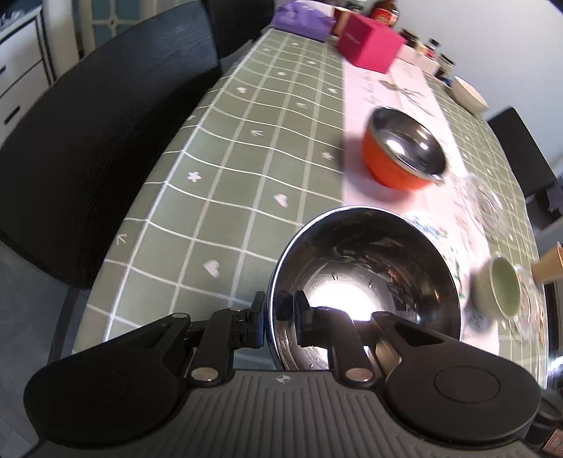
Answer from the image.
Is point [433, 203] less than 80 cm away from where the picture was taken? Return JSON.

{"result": true}

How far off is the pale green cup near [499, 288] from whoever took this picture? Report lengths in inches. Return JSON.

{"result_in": 11.4}

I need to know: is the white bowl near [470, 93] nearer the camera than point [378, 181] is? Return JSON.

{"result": false}

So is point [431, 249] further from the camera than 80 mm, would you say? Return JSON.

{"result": true}

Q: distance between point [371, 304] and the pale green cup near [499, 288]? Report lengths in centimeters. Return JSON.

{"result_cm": 29.0}

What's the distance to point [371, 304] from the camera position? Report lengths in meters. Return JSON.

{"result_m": 0.176}

